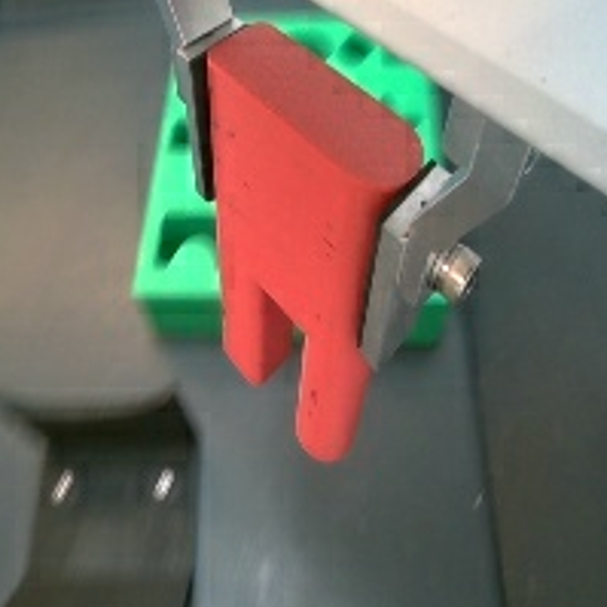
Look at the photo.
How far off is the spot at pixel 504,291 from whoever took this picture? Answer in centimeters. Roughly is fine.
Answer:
Around 36 centimeters.
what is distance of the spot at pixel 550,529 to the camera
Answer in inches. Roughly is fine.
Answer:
Roughly 11 inches from the viewpoint.
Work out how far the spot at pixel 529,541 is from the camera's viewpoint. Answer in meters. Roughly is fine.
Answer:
Close to 0.30 meters.
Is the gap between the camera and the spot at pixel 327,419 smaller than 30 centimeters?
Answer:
yes
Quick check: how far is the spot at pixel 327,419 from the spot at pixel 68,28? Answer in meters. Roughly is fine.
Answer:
They're about 0.54 meters apart.
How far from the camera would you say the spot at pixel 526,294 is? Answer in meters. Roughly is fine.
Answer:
Somewhere near 0.35 meters.
